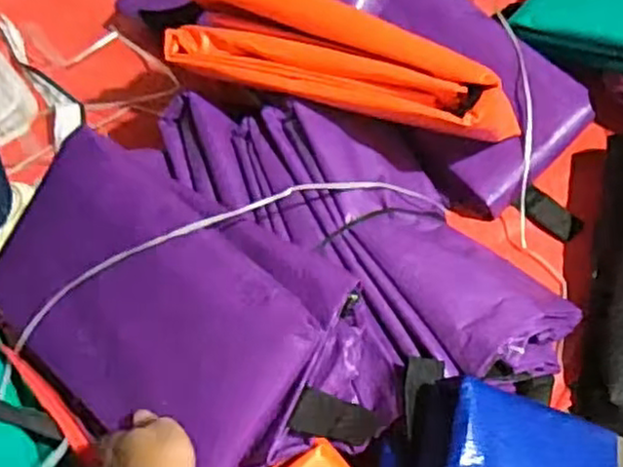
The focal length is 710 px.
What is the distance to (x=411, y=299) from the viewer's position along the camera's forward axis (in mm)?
560

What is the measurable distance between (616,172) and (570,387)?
0.223m

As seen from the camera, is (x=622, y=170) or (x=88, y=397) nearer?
(x=88, y=397)

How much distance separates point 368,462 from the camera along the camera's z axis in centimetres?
53.7

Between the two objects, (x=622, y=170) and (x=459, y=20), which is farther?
(x=459, y=20)

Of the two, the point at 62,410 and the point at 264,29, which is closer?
the point at 62,410

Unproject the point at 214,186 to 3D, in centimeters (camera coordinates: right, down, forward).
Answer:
(-8.6, -4.1, 66.9)

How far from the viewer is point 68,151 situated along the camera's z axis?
2.069 ft

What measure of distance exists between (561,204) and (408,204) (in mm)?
204

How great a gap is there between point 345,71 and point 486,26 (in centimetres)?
24.0

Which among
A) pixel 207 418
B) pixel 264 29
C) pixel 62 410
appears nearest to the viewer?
pixel 207 418

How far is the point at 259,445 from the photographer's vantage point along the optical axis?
518 millimetres

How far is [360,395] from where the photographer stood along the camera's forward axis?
54.1 cm

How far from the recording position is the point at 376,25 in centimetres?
64.1

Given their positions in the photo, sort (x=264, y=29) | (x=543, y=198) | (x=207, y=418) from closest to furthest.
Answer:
(x=207, y=418), (x=264, y=29), (x=543, y=198)

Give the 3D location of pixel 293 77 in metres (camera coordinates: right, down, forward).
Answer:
(-0.013, -0.137, 0.649)

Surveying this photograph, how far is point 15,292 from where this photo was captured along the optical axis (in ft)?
2.099

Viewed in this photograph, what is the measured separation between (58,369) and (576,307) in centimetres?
45.3

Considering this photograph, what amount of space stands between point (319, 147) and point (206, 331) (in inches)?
7.80

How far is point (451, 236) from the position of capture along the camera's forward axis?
23.80 inches

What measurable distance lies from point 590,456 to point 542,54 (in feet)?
1.506

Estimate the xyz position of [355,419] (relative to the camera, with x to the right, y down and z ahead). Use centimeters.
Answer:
(3.4, 13.9, 51.9)

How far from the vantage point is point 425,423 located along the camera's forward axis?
19.28 inches
